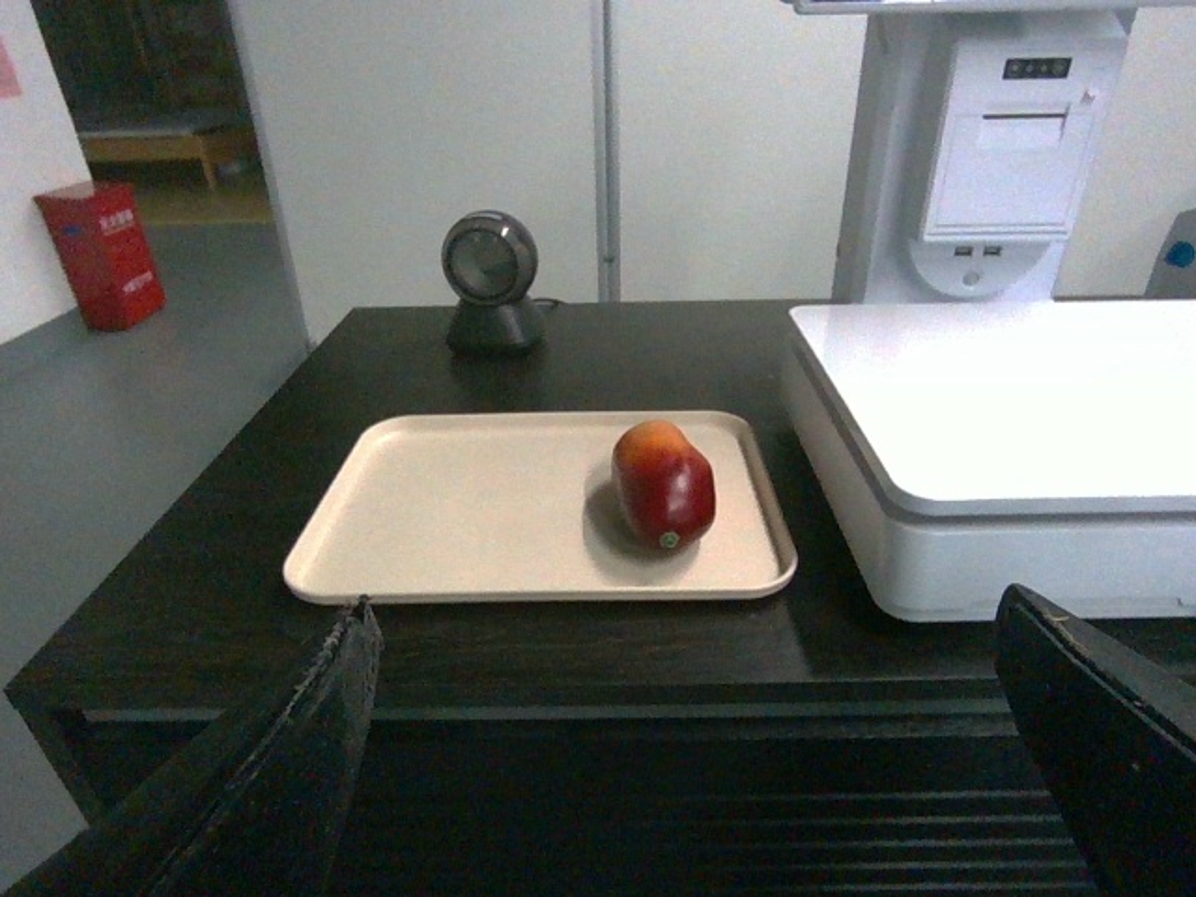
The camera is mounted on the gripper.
the round black barcode scanner vs the dark red mango farther - the round black barcode scanner
the dark red mango_width - 6.0 cm
spatial distance the beige tray to the dark red mango - 14.3 cm
